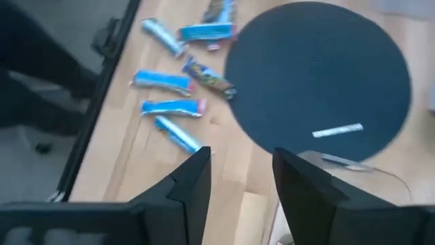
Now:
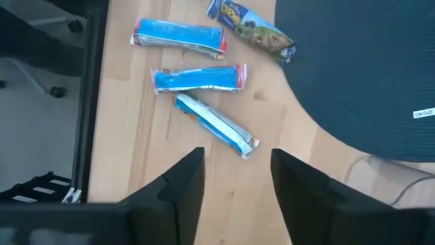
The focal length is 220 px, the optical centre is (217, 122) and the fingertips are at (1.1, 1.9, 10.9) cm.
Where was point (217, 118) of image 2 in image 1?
[184, 133]
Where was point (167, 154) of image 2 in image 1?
[143, 162]
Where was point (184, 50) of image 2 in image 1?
[164, 90]
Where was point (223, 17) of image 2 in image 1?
[191, 71]
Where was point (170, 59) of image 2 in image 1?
[154, 95]
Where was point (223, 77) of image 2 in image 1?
[188, 105]
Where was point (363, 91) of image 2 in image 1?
[280, 118]
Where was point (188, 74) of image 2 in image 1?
[165, 103]
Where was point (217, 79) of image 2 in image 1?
[184, 106]
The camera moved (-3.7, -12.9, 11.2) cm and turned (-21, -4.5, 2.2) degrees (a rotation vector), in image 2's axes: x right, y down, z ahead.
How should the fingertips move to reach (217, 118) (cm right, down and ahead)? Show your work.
Same point in image 1: (184, 133)
Lens distortion: small
Corrected for the turn = (184, 133) rotated by (21, 4.5, -2.2) degrees = (199, 51)
Shift in y = 51 − 118 = -67 px
Pixels from centre = 51 − 122 = -71 px
Depth = (focal length × move down − pixels from centre × move ahead) ÷ shift = (220 × (-12.9) − (-71) × 11.2) ÷ (-67) = (-2838 − (-795.2)) ÷ (-67) = -2042.8 ÷ (-67) = 30.5 cm
Right of the camera = (x − centre x) × depth ÷ focal length = (217 − 217) × 30.5 ÷ 220 = 0.0 cm
Down from the camera = (y − centre y) × depth ÷ focal length = (118 − 122) × 30.5 ÷ 220 = -0.6 cm
From the fingertips = (right, down, depth) − fingertips = (0.0, -0.6, 30.5) − (1.1, 1.9, 10.9) = (-1.1, -2.5, 19.6) cm
If I closed now, would that point be between the fingertips? no
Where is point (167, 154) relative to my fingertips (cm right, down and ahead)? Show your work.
Same point in image 1: (143, 162)
Lens distortion: small
Corrected for the turn = (143, 162) rotated by (21, 4.5, -2.2) degrees = (162, 83)
Shift in y = 83 − 154 = -71 px
Pixels from centre = 83 − 122 = -39 px
Depth = (focal length × move down − pixels from centre × move ahead) ÷ shift = (220 × (-12.9) − (-39) × 11.2) ÷ (-71) = (-2838 − (-436.8)) ÷ (-71) = -2401.2 ÷ (-71) = 33.8 cm
Right of the camera ≈ -7.7 cm
Down from the camera ≈ 5.1 cm
From the fingertips = (right, down, depth) − fingertips = (-7.7, 5.1, 33.8) − (1.1, 1.9, 10.9) = (-8.8, 3.2, 22.9) cm
If I closed now, would that point be between the fingertips? no
